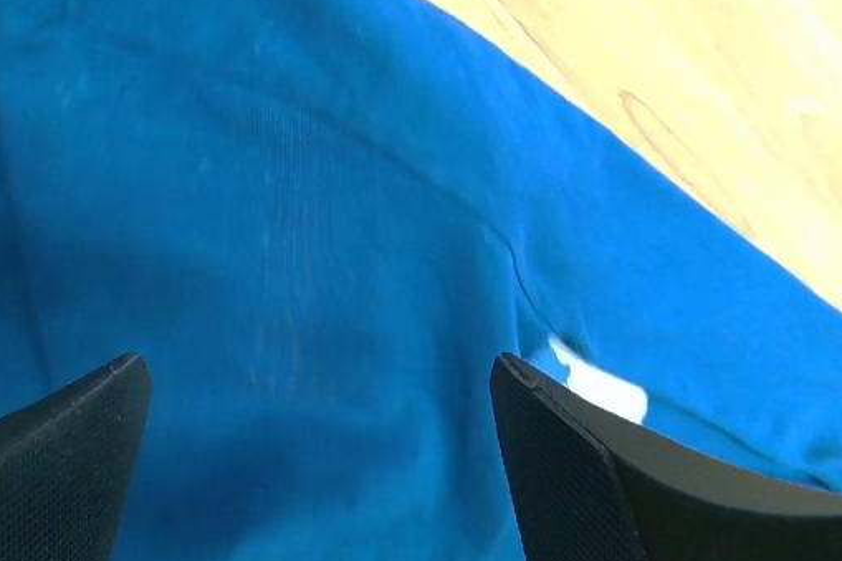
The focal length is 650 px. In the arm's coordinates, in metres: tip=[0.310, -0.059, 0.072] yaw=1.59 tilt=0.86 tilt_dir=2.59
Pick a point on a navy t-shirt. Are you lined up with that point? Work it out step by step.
Navy t-shirt: at (124, 118)
Spot straight below the gripper: (226, 322)
Gap right in the picture: about -0.026 m
Gap up in the picture: about 0.059 m
Picture right, in the arm's axes = (cos(yaw), sin(yaw)) = (cos(1.59), sin(1.59)) = (-0.019, 1.000)
Picture up, in the arm's axes = (-sin(yaw), cos(yaw)) = (-1.000, -0.019)
Move = gap right * picture right + gap up * picture up = -0.026 * (-0.019, 1.000) + 0.059 * (-1.000, -0.019) = (-0.059, -0.027) m
Goal = tip + move = (0.310, -0.059) + (-0.059, -0.027) = (0.251, -0.086) m
Length of the move = sqrt((-0.059)^2 + (-0.027)^2) = 0.065 m
Lined up (within 0.02 m)? 0.065 >= 0.02, so no
